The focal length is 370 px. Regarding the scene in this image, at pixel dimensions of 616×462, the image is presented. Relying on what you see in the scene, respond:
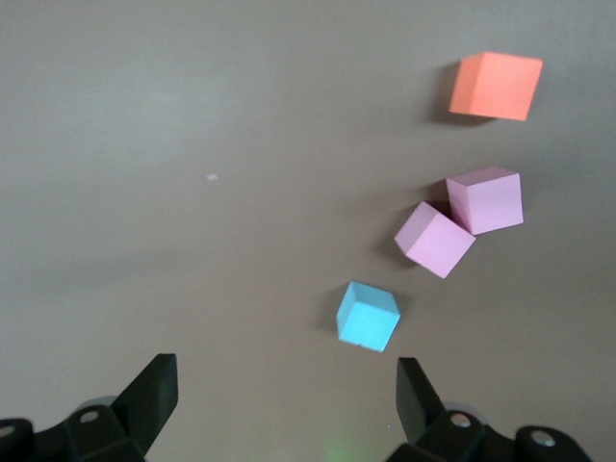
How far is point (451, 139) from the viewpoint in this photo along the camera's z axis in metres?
0.459

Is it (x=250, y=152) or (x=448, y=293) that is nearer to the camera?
(x=250, y=152)

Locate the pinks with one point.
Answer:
(434,239)

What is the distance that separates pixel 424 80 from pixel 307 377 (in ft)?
1.457

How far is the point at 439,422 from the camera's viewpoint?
0.108 m

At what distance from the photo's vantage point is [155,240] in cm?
49.6

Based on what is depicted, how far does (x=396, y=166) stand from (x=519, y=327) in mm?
307

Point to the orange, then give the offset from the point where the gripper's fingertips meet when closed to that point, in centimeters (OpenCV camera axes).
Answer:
(495,86), offset (20.3, -21.8, 22.2)

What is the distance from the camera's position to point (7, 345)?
0.546m

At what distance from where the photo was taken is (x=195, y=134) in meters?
0.454

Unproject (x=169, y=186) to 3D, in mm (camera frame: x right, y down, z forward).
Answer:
(-180, -62, 474)

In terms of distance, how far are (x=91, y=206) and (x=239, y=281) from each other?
214 mm

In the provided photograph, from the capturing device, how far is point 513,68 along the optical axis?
1.250ft

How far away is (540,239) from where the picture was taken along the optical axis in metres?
0.501

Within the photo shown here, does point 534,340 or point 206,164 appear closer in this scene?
point 206,164

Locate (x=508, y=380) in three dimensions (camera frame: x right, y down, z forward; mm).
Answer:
(306, 225, 573)

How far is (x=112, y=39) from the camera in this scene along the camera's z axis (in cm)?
41.9

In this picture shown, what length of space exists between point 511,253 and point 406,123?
0.232 metres

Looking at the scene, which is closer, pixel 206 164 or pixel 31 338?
pixel 206 164
